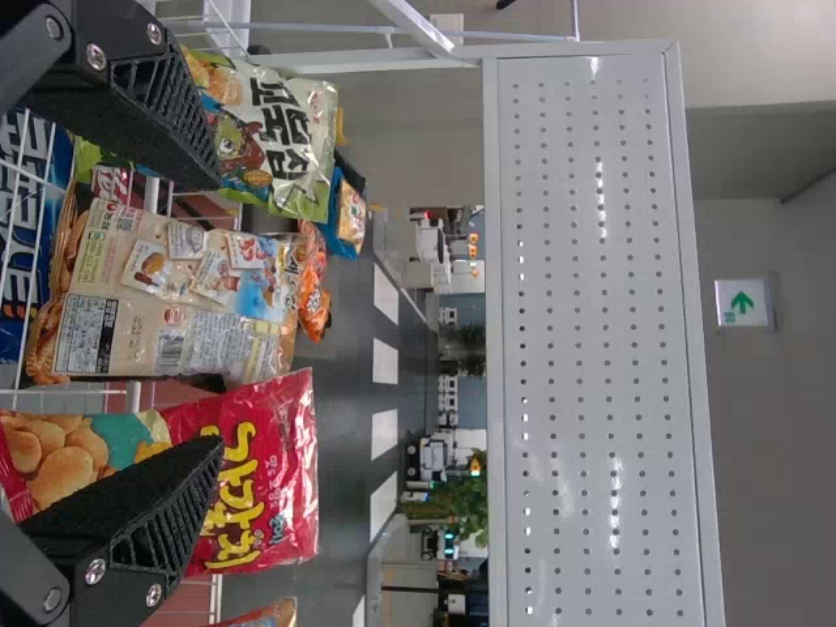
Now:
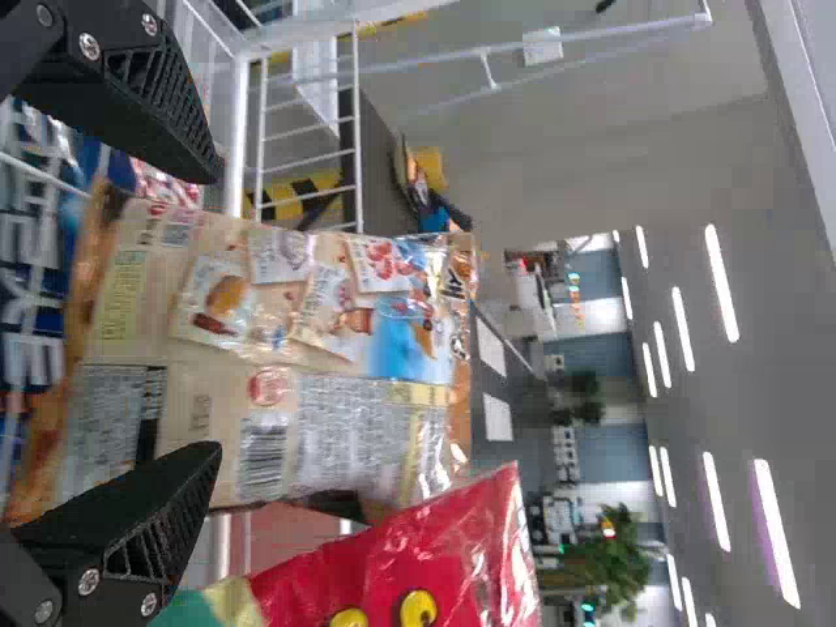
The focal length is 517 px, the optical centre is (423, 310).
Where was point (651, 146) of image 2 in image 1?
hidden
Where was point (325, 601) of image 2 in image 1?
[198, 422]
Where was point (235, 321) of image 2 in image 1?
[159, 278]
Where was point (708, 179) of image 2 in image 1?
hidden
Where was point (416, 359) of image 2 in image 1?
[261, 307]
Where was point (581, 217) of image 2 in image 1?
[468, 189]
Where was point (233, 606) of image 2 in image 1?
[151, 421]
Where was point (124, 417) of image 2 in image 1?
[94, 324]
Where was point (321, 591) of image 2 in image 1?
[197, 417]
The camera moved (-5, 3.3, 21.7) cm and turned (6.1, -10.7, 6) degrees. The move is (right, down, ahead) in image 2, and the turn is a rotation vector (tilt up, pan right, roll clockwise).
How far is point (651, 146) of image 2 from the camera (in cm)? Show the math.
Match in image 1: hidden, so can't triangulate
Depth ≈ 160.3 cm
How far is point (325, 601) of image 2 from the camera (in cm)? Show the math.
Match in image 1: (198, 422)
Lens distortion: small
Without the rotation = (198, 422) rotated by (-6.1, 10.7, -6) degrees = (315, 490)
Shift in y = 490 - 601 = -111 px
Pixels from centre = 490 - 310 = 180 px
Depth = (focal length * move down - pixels from centre * move ahead) / shift = (517 * 3.3 - 180 * 21.7) / (-111) = (1706.1 - 3906) / (-111) = -2199.9 / (-111) = 19.8 cm
